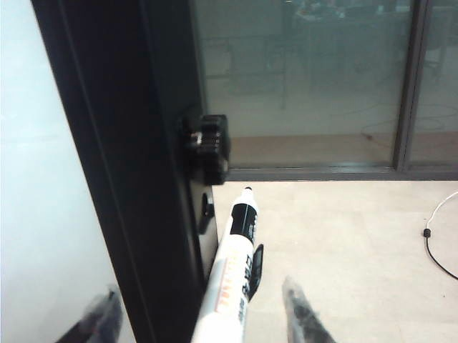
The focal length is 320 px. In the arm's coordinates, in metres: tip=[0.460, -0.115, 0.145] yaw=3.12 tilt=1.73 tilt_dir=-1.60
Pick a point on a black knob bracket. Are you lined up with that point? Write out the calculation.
Black knob bracket: pixel (208, 146)
Spot straight below the gripper: (204, 313)
Offset right in the image ≈ 0.005 m
Offset up in the image ≈ 0.016 m
Image right, in the arm's axes = (cos(yaw), sin(yaw)) = (cos(3.12), sin(3.12)) = (-1.000, 0.022)
Image up, in the arm's axes = (-sin(yaw), cos(yaw)) = (-0.022, -1.000)
Move = offset right × image right + offset up × image up = 0.005 × (-1.000, 0.022) + 0.016 × (-0.022, -1.000) = (-0.005, -0.016) m
Goal = tip + move = (0.460, -0.115) + (-0.005, -0.016) = (0.455, -0.131) m
Length of the move = √((-0.005)² + (-0.016)²) = 0.017 m
Lined up (within 0.02 m)? 0.017 < 0.02, so yes
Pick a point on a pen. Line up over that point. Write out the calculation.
Pen: pixel (232, 279)
Spot straight below the gripper: (204, 313)
Offset right in the image ≈ 0.009 m
Offset up in the image ≈ 0.013 m
Image right, in the arm's axes = (cos(yaw), sin(yaw)) = (cos(3.12), sin(3.12)) = (-1.000, 0.022)
Image up, in the arm's axes = (-sin(yaw), cos(yaw)) = (-0.022, -1.000)
Move = offset right × image right + offset up × image up = 0.009 × (-1.000, 0.022) + 0.013 × (-0.022, -1.000) = (-0.009, -0.013) m
Goal = tip + move = (0.460, -0.115) + (-0.009, -0.013) = (0.451, -0.128) m
Length of the move = √((-0.009)² + (-0.013)²) = 0.016 m
Lined up already (within 0.02 m)? 0.016 < 0.02, so yes
